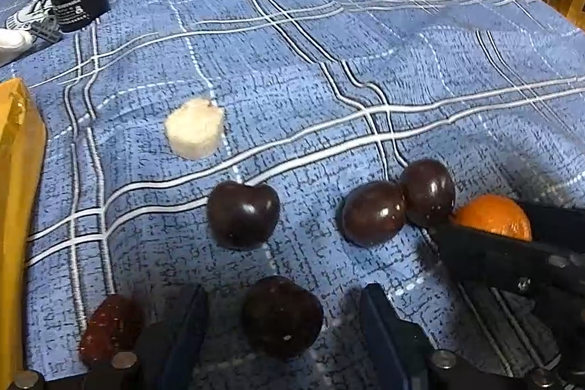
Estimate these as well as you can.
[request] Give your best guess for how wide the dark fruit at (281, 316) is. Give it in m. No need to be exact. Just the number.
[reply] 0.03
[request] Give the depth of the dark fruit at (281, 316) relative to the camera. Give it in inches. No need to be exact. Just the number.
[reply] 4
